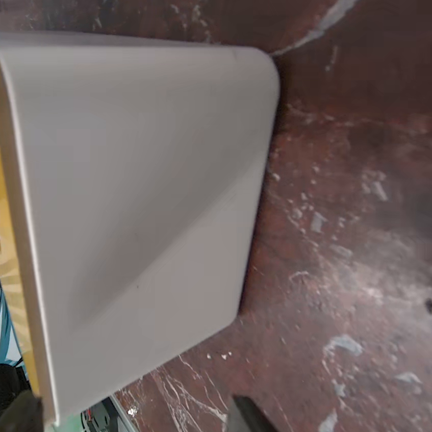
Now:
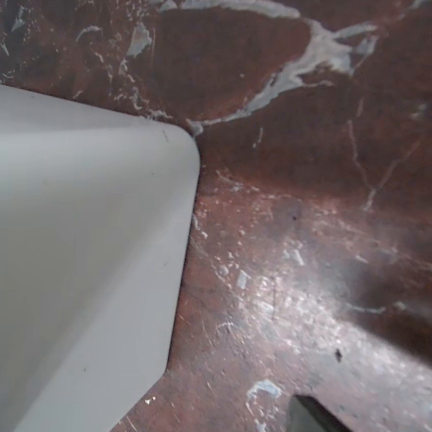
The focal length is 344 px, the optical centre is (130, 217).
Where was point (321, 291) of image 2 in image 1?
[408, 229]
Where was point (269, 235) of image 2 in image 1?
[346, 169]
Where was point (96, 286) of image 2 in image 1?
[149, 211]
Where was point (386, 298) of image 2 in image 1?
out of view
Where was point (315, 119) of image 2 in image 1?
[399, 22]
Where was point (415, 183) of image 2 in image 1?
out of view
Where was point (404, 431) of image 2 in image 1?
out of view
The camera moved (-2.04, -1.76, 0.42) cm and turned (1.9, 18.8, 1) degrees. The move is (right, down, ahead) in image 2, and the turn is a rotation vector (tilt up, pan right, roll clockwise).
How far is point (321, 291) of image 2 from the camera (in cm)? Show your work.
Same point in image 1: (408, 229)
Lens distortion: small, but non-square pixels can throw off triangulation
Depth ≈ 11.7 cm
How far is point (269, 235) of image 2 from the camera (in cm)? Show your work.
Same point in image 1: (346, 169)
Lens distortion: small
With the camera's turn undone = (346, 169) rotated by (-1.9, -18.8, -1) degrees = (210, 184)
Parallax in x = 210 - 269 = -59 px
Pixels from centre = 210 - 130 = 80 px
Depth = (focal length × move right - pixels from centre × move ahead) / parallax = (344 × (-2.04) - 80 × 0.42) / (-59) = (-701.76 - 33.6) / (-59) = -735.36 / (-59) = 12.5 cm
